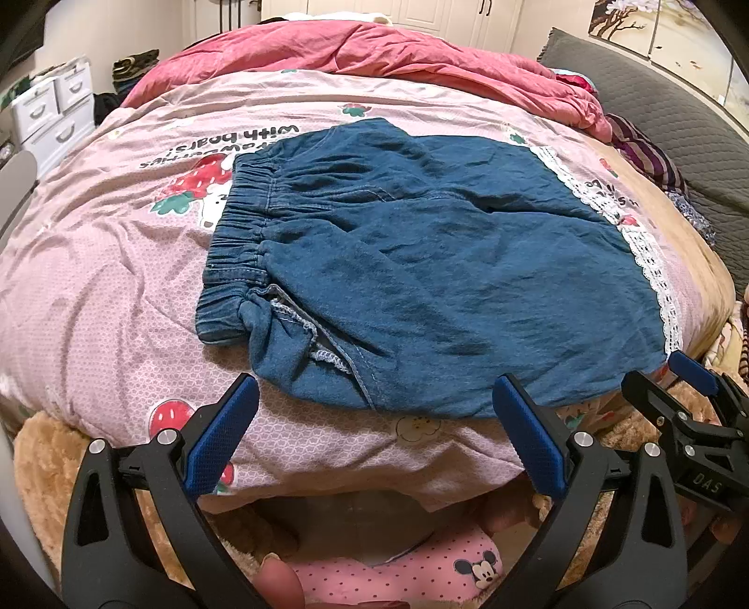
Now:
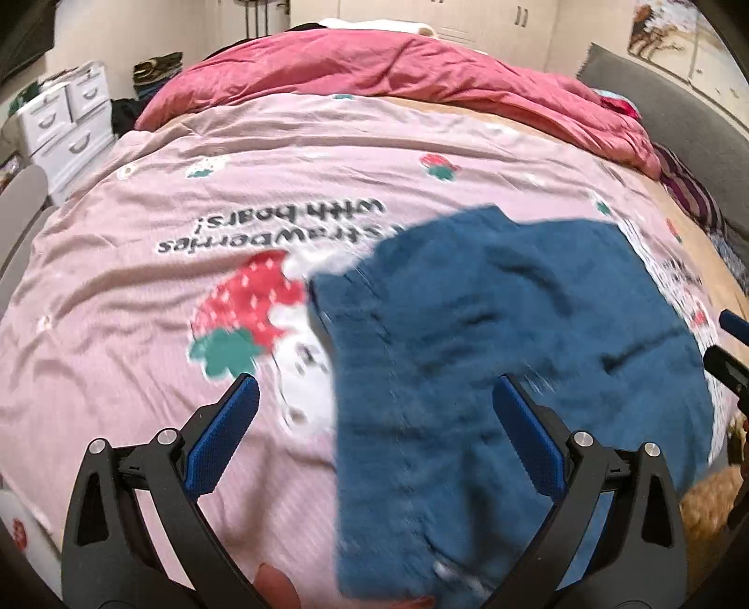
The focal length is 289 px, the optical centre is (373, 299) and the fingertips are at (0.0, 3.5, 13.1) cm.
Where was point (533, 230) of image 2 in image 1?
[425, 139]
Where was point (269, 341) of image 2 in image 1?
[203, 195]
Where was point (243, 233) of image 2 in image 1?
[199, 151]
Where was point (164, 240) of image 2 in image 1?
[143, 162]
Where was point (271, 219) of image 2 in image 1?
[219, 142]
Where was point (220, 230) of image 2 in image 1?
[183, 152]
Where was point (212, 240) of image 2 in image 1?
[178, 156]
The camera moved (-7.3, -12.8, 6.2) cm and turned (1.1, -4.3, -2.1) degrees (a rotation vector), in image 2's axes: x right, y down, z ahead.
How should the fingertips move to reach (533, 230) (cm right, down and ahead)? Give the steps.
In image 1: (425, 139)
Lens distortion: too large to triangulate
Depth ≈ 27.9 cm
Right of the camera ≈ 17.8 cm
Down from the camera ≈ -7.6 cm
From the fingertips = (right, down, depth) − fingertips = (17.8, -7.6, 27.9) − (0.0, 3.5, 13.1) = (17.8, -11.1, 14.8) cm
Between the fingers? no
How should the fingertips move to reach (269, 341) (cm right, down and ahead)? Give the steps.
In image 1: (203, 195)
Lens distortion: too large to triangulate
Depth ≈ 17.9 cm
Right of the camera ≈ -6.8 cm
Down from the camera ≈ 2.7 cm
From the fingertips = (right, down, depth) − fingertips = (-6.8, 2.7, 17.9) − (0.0, 3.5, 13.1) = (-6.8, -0.8, 4.8) cm
Between the fingers? no
